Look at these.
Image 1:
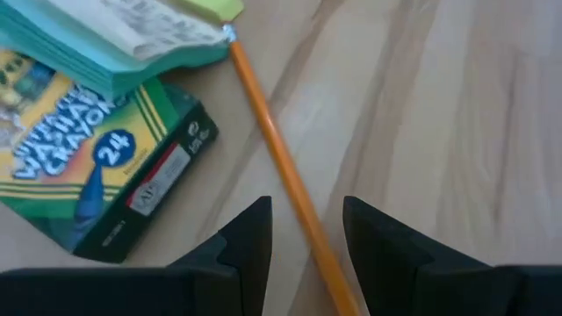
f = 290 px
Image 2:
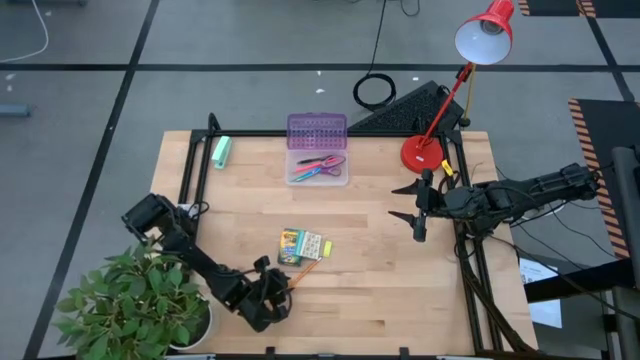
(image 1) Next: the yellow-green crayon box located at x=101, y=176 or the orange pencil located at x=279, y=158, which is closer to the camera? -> The yellow-green crayon box
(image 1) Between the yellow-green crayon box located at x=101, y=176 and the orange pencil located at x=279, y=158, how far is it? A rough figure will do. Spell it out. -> Seven centimetres
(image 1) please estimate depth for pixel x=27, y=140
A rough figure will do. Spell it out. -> Eleven centimetres
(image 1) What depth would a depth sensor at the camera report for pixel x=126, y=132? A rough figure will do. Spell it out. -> Eleven centimetres
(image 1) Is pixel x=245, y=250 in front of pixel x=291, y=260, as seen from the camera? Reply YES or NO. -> YES
